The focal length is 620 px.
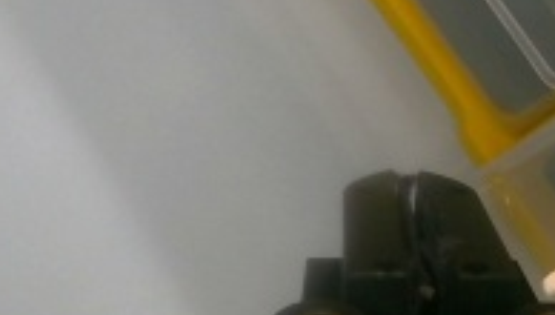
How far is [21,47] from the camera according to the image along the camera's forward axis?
0.264m

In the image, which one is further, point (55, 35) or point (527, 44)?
point (55, 35)

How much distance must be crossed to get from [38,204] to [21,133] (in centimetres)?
3.0

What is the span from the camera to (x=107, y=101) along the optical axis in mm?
258

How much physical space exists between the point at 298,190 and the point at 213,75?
0.059 m

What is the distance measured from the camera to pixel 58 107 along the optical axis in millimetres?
258

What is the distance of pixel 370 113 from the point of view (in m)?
0.255

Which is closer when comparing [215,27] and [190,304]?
[190,304]

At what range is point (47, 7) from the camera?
0.268 meters

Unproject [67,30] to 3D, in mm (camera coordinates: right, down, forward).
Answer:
(-84, -51, 265)

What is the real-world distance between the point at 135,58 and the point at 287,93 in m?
0.063

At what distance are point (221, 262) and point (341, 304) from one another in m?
0.168

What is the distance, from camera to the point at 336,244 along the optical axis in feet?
0.796

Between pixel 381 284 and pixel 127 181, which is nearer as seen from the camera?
pixel 381 284

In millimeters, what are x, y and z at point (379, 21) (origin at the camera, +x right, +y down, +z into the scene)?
(43, -57, 264)

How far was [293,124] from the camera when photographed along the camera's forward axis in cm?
25.4

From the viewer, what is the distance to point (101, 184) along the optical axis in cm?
25.0

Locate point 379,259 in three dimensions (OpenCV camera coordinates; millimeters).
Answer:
(14, 14, 84)

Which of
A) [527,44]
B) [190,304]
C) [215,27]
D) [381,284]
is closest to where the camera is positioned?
[381,284]

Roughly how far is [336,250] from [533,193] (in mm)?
78

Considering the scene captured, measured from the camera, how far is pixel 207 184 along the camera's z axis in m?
0.249

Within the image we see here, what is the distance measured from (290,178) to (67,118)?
91mm

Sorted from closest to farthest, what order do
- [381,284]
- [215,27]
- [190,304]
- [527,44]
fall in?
[381,284] < [527,44] < [190,304] < [215,27]
